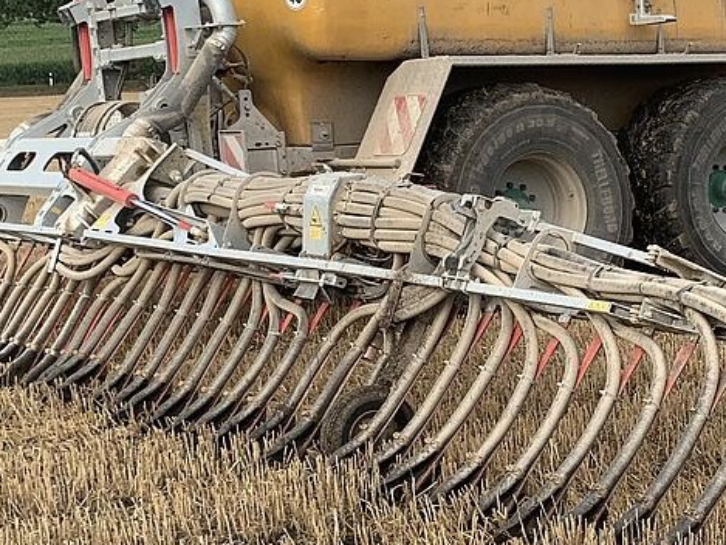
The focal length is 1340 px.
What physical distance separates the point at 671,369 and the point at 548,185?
3.06 meters

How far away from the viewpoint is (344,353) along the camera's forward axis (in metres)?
4.46

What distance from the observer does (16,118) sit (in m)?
30.3

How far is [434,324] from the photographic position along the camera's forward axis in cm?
409

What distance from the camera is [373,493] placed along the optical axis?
3.72 metres

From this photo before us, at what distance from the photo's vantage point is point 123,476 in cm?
410

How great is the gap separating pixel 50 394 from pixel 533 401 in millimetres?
1744

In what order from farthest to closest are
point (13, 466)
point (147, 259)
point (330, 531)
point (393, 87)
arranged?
1. point (393, 87)
2. point (147, 259)
3. point (13, 466)
4. point (330, 531)

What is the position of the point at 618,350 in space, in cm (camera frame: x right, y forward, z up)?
(68, 355, -21)

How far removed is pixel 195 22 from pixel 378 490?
3.27m

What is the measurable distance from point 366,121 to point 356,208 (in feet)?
7.37

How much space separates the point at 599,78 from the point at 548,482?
3930 millimetres

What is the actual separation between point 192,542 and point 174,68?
3.33 m

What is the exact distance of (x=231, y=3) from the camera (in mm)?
6280

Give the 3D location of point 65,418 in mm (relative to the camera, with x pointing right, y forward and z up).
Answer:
(-990, 4742, -487)

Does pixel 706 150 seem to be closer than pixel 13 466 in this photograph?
No

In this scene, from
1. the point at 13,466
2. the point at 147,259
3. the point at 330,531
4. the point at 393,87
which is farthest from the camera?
the point at 393,87

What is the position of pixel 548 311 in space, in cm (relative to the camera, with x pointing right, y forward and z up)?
(53, 379, -11)

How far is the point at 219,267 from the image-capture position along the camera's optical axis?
15.9 feet

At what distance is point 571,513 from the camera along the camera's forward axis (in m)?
3.25

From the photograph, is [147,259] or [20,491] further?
[147,259]

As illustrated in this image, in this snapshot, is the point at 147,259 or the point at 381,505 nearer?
the point at 381,505

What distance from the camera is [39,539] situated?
11.8ft
